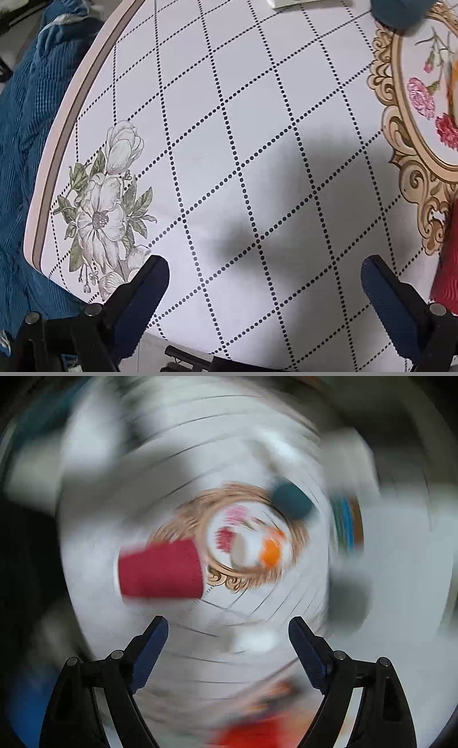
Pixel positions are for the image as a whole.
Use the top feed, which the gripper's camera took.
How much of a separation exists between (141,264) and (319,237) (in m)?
0.17

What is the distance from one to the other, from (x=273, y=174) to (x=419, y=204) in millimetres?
149

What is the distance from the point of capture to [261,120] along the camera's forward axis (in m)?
0.22

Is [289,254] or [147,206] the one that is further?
[147,206]

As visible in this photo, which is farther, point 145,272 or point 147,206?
point 147,206

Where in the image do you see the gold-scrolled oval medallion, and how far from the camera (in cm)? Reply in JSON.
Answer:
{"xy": [387, 73], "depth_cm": 20.5}

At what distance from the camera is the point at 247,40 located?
0.756 ft

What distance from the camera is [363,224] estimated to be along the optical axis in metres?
0.19

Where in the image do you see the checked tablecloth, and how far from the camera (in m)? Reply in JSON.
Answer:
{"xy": [242, 92], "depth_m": 0.224}

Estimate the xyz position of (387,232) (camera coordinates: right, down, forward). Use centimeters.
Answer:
(14.3, 4.3, 18.9)

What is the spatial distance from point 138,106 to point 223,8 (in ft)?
0.50

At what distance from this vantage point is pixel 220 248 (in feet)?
0.69

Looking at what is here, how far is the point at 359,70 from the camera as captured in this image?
21.0 centimetres

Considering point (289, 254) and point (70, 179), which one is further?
point (70, 179)

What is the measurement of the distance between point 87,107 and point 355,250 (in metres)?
0.32

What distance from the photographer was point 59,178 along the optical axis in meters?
0.24

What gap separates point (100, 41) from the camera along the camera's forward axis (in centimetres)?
26.2

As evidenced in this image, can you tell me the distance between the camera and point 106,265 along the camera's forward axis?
22.4 centimetres

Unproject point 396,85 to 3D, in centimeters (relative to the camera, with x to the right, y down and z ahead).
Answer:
(17.3, -10.8, 20.3)
